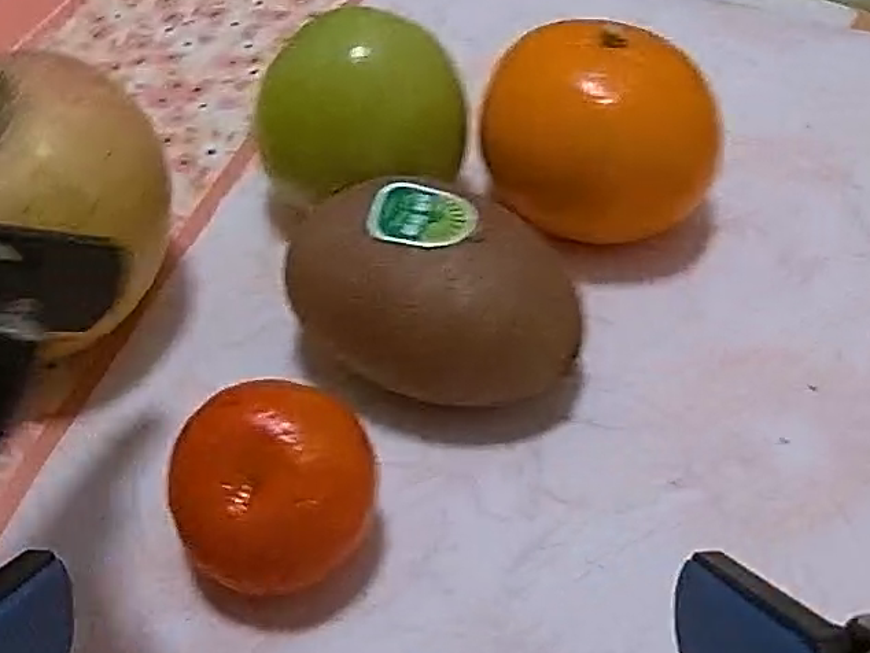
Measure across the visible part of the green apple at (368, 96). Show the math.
Actual size ≈ 5.0 cm
Opposite edges: (255, 114), (460, 83)
Size in pixels = √((460 − 255)² + (114 − 83)²) = 207 px
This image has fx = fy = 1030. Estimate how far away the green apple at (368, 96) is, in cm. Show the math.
Distance = focal length × actual size / size in pixels = 1030 × 5.0 / 207 = 24.9 cm
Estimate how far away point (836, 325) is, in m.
0.231
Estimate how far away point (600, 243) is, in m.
0.244
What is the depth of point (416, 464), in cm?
21.1
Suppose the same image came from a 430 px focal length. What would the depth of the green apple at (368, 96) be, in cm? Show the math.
Distance = focal length × actual size / size in pixels = 430 × 5.0 / 207 = 10.4 cm
